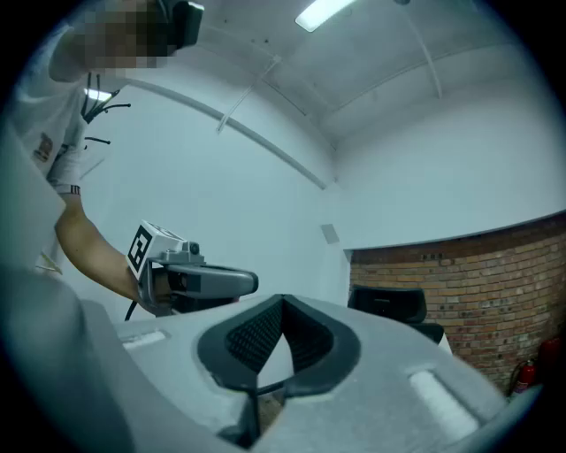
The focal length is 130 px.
- Say which is nearer to the lens: pixel (367,291) or pixel (395,244). Tell me briefly.
- Pixel (367,291), by the look of it.
- How far apart are pixel (328,126) and pixel (324,156) in real space, point to point (metres)? Tell me briefly.
- Approximately 0.612 metres.
- how far away is pixel (324,156) from the camera in this shot
Report lengths in metres. Tell me briefly.
- Estimated at 1.740 metres.
